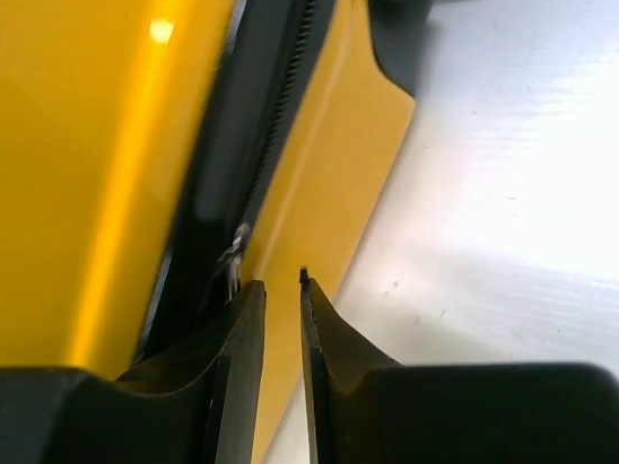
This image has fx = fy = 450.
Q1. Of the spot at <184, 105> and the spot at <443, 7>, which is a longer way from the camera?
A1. The spot at <443, 7>

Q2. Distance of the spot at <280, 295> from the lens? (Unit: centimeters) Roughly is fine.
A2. 17 centimetres

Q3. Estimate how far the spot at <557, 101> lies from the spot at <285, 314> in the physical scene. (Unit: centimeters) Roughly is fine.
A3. 14 centimetres

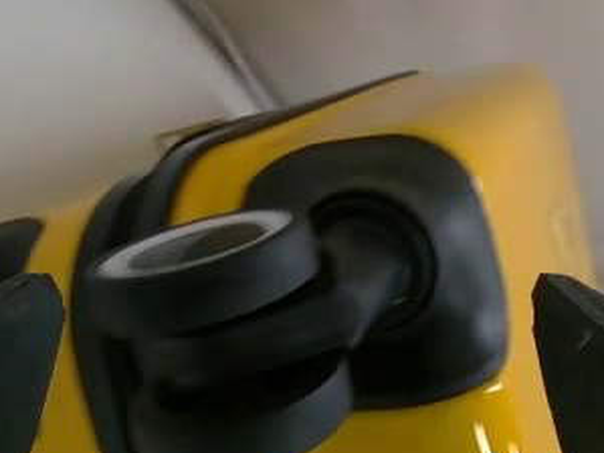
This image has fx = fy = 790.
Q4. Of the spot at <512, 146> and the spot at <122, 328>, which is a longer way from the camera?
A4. The spot at <512, 146>

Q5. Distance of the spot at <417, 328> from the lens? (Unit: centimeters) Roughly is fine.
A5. 22 centimetres

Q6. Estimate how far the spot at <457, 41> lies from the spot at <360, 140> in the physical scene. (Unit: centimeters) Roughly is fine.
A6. 41 centimetres

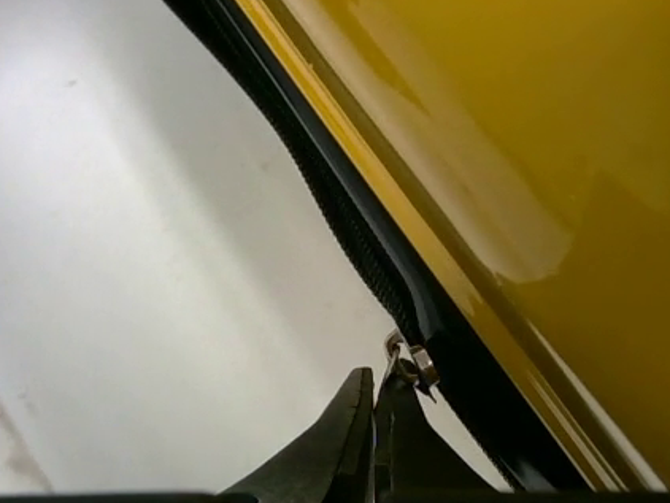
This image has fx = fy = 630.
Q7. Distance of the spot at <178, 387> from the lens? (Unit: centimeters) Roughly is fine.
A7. 27 centimetres

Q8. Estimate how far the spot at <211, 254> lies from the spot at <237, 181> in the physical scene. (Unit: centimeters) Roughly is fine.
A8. 3 centimetres

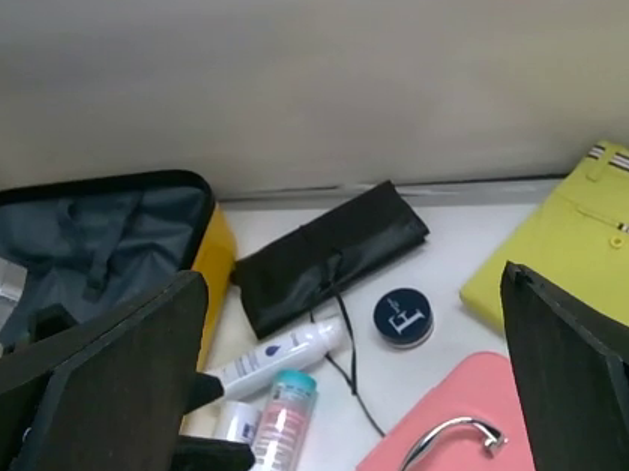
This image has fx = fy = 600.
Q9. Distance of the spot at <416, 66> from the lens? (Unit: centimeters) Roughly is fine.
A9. 65 centimetres

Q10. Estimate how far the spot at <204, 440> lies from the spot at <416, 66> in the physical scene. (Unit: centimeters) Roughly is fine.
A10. 47 centimetres

